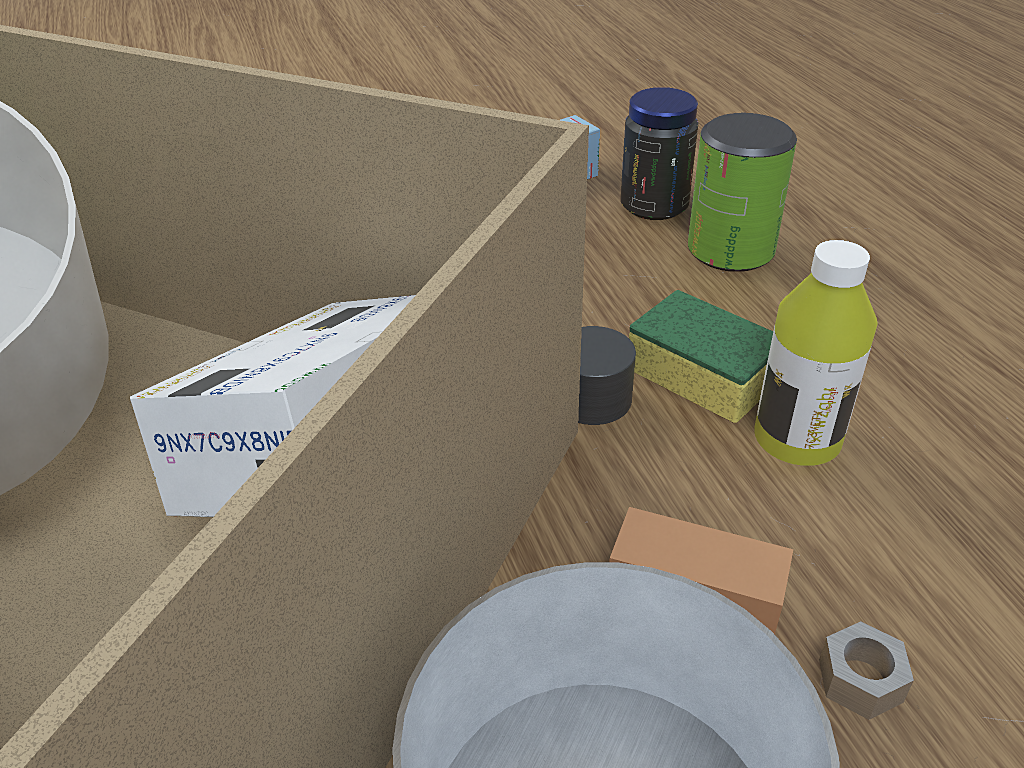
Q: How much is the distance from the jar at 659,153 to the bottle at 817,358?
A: 312 millimeters
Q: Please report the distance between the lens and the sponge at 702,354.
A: 630 millimeters
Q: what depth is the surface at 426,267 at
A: 587 millimeters
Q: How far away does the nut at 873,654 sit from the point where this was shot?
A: 485 millimeters
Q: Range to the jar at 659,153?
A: 797 millimeters
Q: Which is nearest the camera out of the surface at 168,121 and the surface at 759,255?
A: the surface at 168,121
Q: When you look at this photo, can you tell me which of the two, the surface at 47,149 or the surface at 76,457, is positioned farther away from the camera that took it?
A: the surface at 76,457
